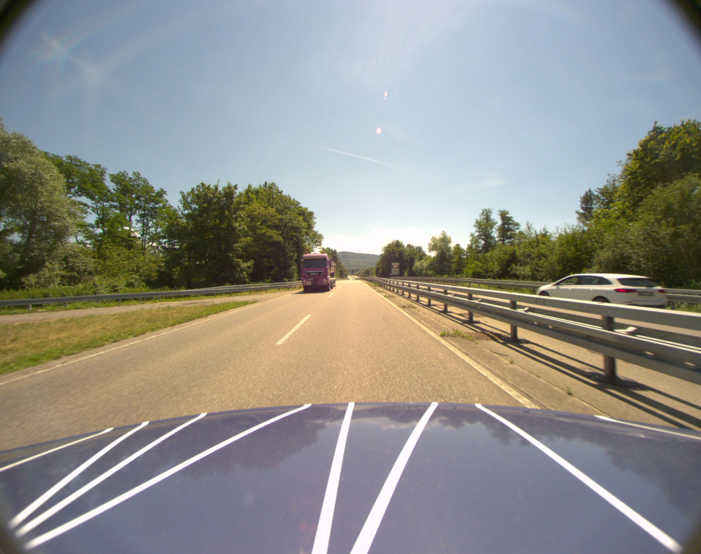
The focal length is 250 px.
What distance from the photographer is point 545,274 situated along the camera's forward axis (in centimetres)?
2140

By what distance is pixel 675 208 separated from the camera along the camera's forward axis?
13928mm

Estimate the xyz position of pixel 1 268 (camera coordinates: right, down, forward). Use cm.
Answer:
(-2912, -95, 2046)

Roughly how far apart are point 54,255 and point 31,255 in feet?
4.36

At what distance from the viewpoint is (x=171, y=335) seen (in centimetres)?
737

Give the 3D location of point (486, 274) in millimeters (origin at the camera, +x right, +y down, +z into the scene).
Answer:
(17650, -655, 32307)

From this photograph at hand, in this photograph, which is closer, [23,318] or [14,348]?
[14,348]

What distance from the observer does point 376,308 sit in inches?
471

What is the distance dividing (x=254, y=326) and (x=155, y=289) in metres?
15.1

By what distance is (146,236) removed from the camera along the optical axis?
2080 inches

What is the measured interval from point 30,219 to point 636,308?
4383cm

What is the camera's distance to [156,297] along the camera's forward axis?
16.9 m

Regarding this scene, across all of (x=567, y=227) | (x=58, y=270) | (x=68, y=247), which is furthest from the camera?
(x=68, y=247)

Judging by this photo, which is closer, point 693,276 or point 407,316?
point 407,316

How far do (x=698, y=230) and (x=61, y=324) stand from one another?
2905cm

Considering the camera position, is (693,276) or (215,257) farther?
(215,257)

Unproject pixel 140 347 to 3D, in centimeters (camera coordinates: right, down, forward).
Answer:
(-525, 167, 611)

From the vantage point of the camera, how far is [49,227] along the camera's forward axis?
75.9ft

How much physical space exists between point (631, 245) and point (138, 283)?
116ft

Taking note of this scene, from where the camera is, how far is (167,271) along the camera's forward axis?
1999cm

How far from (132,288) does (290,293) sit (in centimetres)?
1215

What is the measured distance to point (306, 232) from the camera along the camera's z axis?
43.0m

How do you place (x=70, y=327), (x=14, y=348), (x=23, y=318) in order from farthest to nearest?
(x=23, y=318)
(x=70, y=327)
(x=14, y=348)
